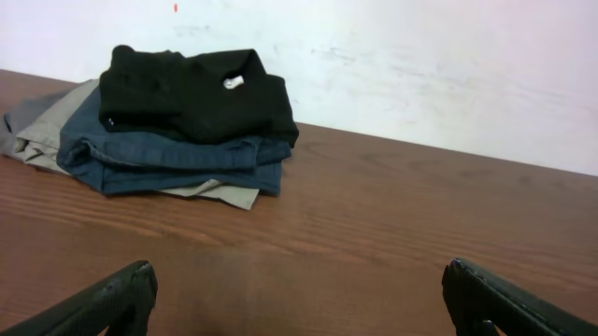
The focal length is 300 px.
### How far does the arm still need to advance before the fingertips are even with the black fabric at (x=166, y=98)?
~28.0 cm

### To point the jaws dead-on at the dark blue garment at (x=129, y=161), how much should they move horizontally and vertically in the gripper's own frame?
17.6 cm to the left and 5.8 cm down

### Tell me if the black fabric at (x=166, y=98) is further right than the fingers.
No

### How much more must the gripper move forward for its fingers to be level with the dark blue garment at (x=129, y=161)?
~20.9 cm

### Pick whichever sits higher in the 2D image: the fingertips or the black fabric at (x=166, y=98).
The black fabric at (x=166, y=98)

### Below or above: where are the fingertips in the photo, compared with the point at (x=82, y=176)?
Below

